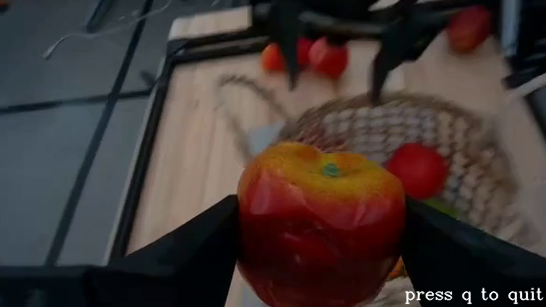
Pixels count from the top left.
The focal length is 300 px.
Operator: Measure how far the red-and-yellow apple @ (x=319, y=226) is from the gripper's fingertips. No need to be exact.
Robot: Looks like 0.03 metres.
